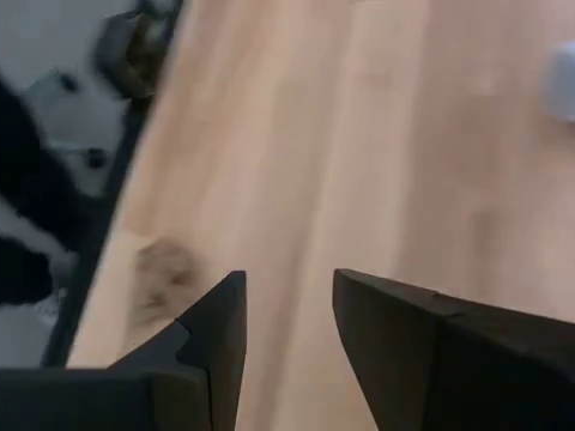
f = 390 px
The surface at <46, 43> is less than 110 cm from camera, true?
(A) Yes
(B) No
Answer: B
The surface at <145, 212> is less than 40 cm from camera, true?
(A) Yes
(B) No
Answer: A
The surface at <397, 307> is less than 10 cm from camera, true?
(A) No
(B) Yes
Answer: B
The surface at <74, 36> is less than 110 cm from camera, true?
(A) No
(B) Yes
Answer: A
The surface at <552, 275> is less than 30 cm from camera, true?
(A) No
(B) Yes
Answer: B
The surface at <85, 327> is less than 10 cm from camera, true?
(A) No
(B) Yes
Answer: A
